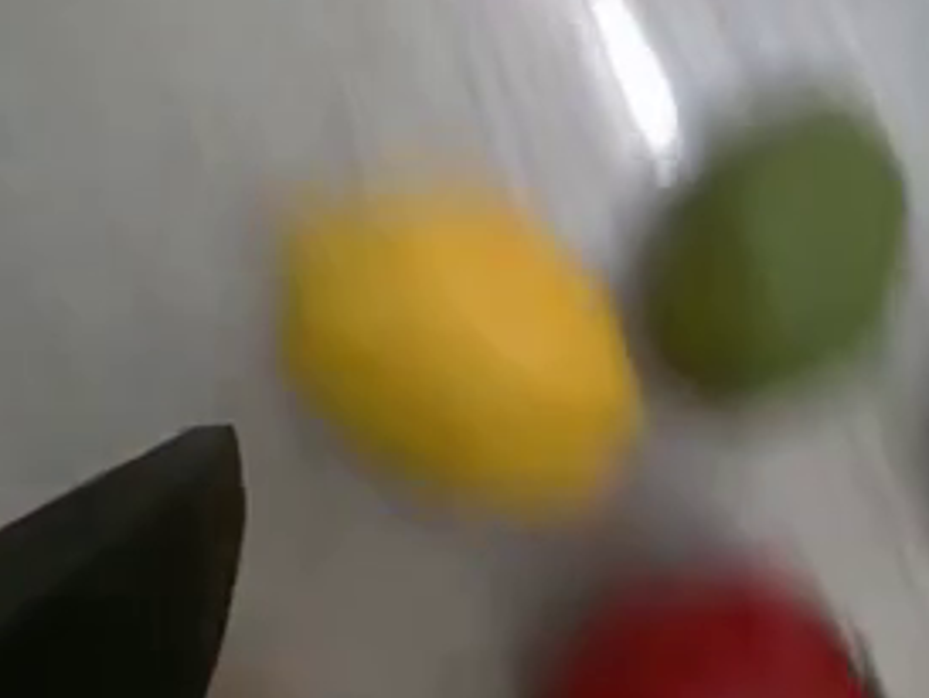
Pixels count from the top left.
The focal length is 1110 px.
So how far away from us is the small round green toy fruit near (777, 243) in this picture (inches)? 7.5 in
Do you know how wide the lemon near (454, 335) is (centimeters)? 5.0 cm
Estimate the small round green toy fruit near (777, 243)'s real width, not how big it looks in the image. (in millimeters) 53 mm
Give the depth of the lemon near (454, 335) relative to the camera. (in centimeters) 18.6 cm
